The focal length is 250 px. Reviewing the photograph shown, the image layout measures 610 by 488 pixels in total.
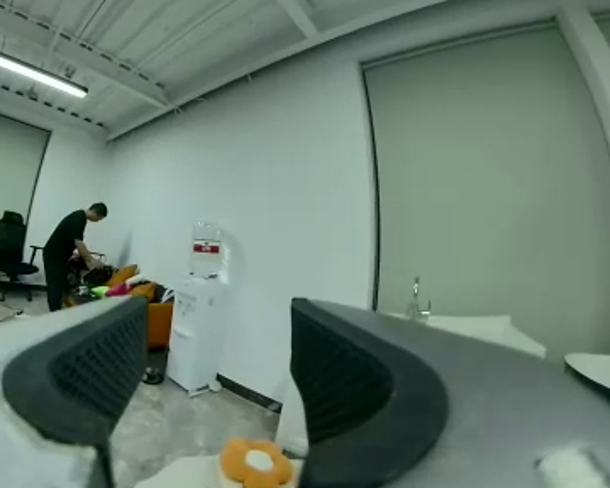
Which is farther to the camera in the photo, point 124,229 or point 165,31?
point 124,229

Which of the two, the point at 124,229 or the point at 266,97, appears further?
the point at 124,229

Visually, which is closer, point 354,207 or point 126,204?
point 354,207

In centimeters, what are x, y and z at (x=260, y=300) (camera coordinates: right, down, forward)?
(-29.7, 40.0, 182.1)

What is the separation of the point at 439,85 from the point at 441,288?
1281 mm

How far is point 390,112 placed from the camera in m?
1.704

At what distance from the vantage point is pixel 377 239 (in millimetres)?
1690

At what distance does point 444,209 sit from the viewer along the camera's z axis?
1582 millimetres

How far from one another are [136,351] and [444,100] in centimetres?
203.2

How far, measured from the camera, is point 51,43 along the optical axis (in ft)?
3.196

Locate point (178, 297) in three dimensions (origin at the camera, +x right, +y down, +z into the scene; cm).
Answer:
(-89.8, 43.3, 178.0)

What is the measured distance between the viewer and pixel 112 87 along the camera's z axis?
1925mm

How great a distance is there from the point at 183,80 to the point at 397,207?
2.283 metres

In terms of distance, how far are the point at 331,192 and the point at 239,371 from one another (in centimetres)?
141.2

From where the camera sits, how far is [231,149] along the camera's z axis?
2.016 metres

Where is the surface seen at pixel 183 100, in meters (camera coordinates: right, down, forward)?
(-1.175, -1.454, 2.143)

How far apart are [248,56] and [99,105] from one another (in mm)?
2229

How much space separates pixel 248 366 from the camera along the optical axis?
1.809 m

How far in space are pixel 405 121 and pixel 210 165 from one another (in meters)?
1.591

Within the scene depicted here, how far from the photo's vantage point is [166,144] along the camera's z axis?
237.8 cm

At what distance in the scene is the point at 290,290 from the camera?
5.743 feet
